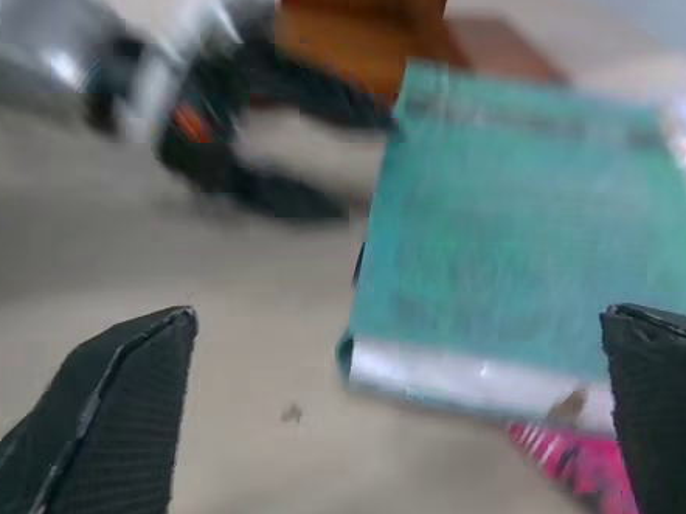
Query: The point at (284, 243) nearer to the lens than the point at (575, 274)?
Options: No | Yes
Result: No
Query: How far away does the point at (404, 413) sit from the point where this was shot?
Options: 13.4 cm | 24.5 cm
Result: 24.5 cm
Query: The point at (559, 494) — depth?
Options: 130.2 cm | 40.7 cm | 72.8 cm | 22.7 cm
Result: 22.7 cm
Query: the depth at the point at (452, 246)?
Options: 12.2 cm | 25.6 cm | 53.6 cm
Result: 25.6 cm
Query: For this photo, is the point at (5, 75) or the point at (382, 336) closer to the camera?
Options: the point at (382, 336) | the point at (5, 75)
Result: the point at (382, 336)
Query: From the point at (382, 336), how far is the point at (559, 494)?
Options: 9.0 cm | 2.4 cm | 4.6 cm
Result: 9.0 cm
